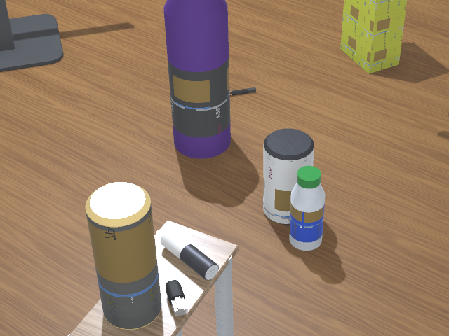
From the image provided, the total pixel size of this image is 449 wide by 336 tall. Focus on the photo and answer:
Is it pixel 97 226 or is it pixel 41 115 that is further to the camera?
pixel 41 115

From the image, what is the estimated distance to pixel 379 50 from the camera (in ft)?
4.683

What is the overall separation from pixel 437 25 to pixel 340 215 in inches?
22.06

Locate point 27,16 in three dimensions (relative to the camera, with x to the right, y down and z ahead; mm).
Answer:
(-373, -287, 1609)

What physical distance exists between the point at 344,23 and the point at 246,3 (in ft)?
0.825

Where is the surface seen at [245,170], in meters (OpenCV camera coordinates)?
(0.031, 0.004, 1.259)

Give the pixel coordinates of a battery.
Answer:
(189, 255)

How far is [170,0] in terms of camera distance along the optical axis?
114.9cm

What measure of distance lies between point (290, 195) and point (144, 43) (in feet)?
1.789

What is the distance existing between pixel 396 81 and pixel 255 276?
507 mm

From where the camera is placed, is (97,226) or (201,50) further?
(201,50)

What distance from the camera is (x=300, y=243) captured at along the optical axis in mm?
1122

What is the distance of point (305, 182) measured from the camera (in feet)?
3.486

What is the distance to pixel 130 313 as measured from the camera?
29.00 inches

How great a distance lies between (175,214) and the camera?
1189 millimetres

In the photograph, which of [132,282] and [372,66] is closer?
[132,282]

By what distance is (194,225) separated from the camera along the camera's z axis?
117.1 cm

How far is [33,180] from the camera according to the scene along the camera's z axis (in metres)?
1.253

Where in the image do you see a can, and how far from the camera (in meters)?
(283, 170), 1.102 meters
